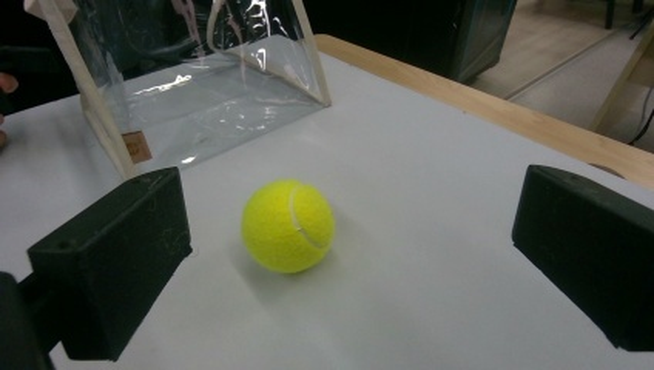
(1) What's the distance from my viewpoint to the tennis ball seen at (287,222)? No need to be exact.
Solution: Close to 21 centimeters.
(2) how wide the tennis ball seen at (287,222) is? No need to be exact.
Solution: 6 centimeters
